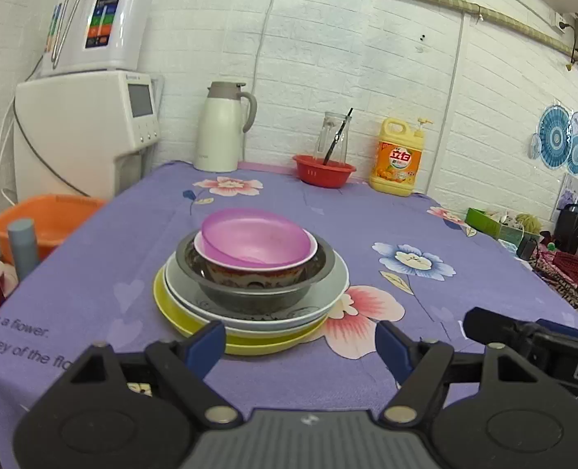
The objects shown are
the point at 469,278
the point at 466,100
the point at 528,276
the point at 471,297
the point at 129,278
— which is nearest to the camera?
the point at 129,278

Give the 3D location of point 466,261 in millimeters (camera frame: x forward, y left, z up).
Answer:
(496, -326, -46)

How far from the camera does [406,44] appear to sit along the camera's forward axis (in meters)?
0.823

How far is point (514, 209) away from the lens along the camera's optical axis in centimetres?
109.8

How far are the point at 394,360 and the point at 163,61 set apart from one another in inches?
39.63

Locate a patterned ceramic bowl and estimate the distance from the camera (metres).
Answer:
(254, 272), 0.229 metres

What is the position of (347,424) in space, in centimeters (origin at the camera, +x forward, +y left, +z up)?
(5.4, -1.2, -3.9)

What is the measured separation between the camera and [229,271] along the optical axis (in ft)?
0.756

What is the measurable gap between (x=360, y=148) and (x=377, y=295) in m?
0.717

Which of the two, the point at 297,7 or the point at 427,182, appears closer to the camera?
the point at 297,7

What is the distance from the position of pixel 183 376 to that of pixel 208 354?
42mm

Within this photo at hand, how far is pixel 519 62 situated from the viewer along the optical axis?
32.73 inches

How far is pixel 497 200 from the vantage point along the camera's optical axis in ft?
3.524

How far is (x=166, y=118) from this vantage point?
864 millimetres

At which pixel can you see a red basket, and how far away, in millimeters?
(324, 170), 790 millimeters

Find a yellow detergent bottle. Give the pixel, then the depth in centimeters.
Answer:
[399,159], 86.7 centimeters

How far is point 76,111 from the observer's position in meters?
0.603

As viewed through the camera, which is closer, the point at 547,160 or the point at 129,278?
the point at 129,278

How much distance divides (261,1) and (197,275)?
91.5 centimetres

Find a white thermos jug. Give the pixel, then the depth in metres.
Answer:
[221,131], 0.777 metres

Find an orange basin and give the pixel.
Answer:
(49, 221)

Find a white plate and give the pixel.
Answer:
[328,291]

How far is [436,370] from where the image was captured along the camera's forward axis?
7.3 cm
